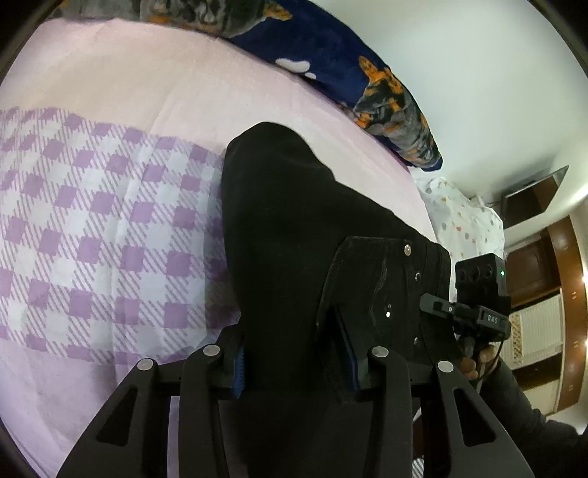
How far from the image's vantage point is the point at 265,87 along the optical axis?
0.222m

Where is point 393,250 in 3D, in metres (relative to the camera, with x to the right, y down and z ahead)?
(0.074, 0.002, 0.157)

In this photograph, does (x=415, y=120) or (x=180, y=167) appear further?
(x=415, y=120)

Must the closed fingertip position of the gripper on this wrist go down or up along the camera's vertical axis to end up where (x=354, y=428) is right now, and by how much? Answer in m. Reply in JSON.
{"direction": "down", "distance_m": 0.070}

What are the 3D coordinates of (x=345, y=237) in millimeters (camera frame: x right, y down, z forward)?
(31, -7, 136)

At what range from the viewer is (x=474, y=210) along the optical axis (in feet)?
2.941

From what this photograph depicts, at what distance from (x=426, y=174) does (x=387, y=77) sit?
0.605 meters

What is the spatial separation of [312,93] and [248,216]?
306 mm

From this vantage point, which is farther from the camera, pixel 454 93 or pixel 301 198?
pixel 454 93

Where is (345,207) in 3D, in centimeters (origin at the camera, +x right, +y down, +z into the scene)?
(3.3, -2.6, 14.1)

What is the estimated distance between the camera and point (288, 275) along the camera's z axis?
0.363 feet

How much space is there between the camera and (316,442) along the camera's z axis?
3.37 inches

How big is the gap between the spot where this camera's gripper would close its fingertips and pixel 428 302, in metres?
0.140

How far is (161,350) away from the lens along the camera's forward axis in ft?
0.287

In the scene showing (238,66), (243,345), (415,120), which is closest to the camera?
(243,345)

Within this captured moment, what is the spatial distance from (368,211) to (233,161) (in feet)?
0.316

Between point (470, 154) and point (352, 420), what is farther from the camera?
point (470, 154)

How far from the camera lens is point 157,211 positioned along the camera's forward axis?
10.8 cm

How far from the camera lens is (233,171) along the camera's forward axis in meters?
0.128

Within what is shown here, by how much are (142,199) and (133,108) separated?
80mm

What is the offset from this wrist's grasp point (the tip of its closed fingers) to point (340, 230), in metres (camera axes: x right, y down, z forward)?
(0.029, -0.045, 0.006)

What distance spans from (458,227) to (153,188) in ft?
3.496

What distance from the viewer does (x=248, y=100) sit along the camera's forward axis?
0.638 feet

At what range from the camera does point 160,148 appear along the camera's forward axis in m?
0.118

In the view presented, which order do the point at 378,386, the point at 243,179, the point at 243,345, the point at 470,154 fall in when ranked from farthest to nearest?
the point at 470,154 → the point at 243,179 → the point at 243,345 → the point at 378,386

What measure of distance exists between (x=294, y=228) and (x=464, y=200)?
1.176 metres

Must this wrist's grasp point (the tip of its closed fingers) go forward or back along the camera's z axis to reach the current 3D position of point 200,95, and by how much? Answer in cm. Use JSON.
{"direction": "forward", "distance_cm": 2.3}
